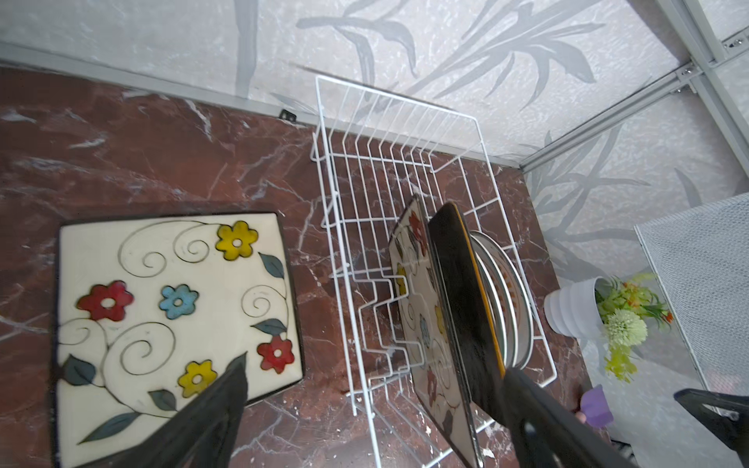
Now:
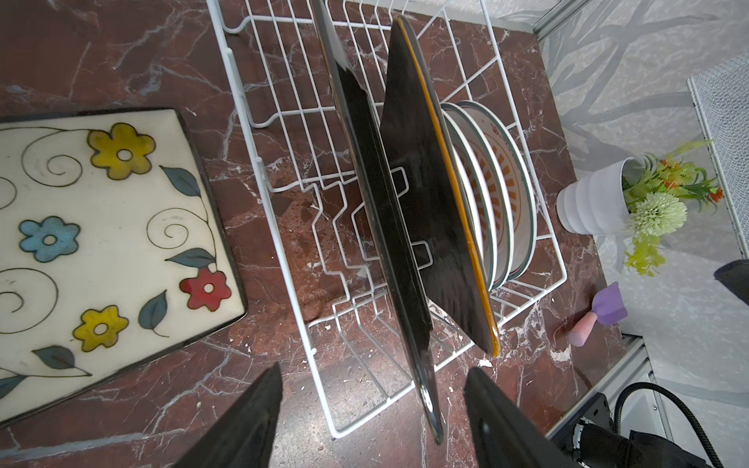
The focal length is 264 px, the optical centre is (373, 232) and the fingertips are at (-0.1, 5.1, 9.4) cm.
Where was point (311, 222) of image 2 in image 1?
[355, 305]
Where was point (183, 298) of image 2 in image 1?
[258, 360]
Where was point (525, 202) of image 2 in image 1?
[523, 309]
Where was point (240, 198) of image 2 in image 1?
[305, 280]
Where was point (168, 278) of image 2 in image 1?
[250, 341]
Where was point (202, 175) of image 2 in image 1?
[286, 262]
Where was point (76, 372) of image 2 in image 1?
[175, 414]
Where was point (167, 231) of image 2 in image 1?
[255, 303]
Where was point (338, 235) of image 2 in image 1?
[376, 318]
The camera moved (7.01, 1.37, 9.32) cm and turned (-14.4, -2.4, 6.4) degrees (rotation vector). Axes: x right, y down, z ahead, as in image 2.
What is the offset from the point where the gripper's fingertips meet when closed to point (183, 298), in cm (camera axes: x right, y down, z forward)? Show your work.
In image 1: (258, 360)
Lens distortion: small
With the camera's turn undone = (258, 360) rotated by (14.4, 2.4, -6.4) degrees = (290, 294)
Parallax in x = 290 − 183 = 107 px
Pixels from centre = 290 − 373 = -83 px
Depth = (focal length × move right − pixels from centre × move ahead) / parallax = (264 × 7.01 − (-83) × 9.32) / 107 = (1850.64 − (-773.56)) / 107 = 2624.2 / 107 = 24.5 cm
Right of the camera ≈ -17.7 cm
Down from the camera ≈ 5.7 cm
From the fingertips = (right, down, depth) − fingertips = (-17.7, 5.7, 24.5) − (-0.1, 5.1, 9.4) = (-17.6, 0.6, 15.1) cm
Would the fingertips close on that exact spot? no
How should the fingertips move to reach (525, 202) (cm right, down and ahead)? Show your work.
In image 1: (523, 309)
Lens distortion: small, but non-square pixels can throw off triangulation
Depth by eye ≈ 22.1 cm
Right of the camera = (x − centre x) × depth / focal length = (525 − 373) × 22.1 / 264 = 12.7 cm
Down from the camera = (y − centre y) × depth / focal length = (202 − 232) × 22.1 / 264 = -2.5 cm
From the fingertips = (right, down, depth) − fingertips = (12.7, -2.5, 22.1) − (-0.1, 5.1, 9.4) = (12.8, -7.6, 12.7) cm
Would the fingertips close on that exact spot? no
